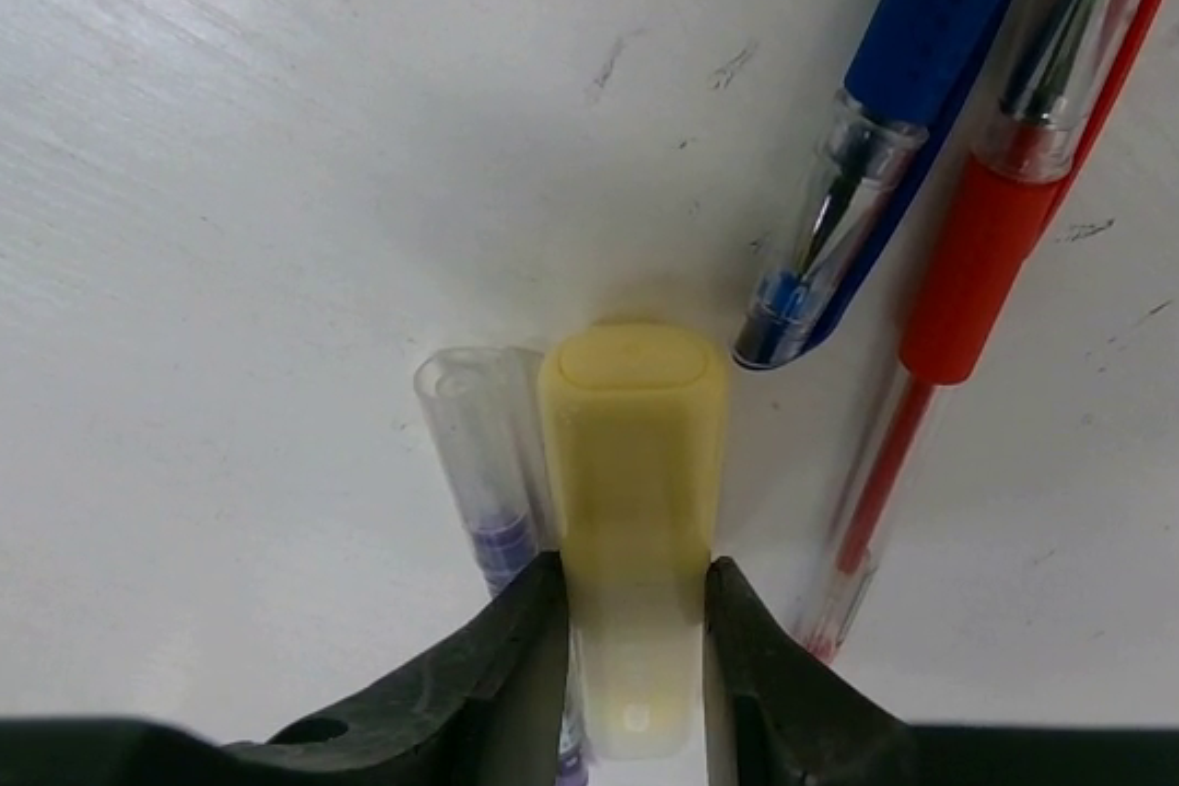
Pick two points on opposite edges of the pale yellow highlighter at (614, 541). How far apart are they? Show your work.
True size ~ 2.2 cm
Endpoints: (561, 541), (711, 541)
Size in the image = 711 - 561 = 150 px
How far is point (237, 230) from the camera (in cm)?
10.1
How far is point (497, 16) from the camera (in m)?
0.09
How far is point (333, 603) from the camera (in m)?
0.16
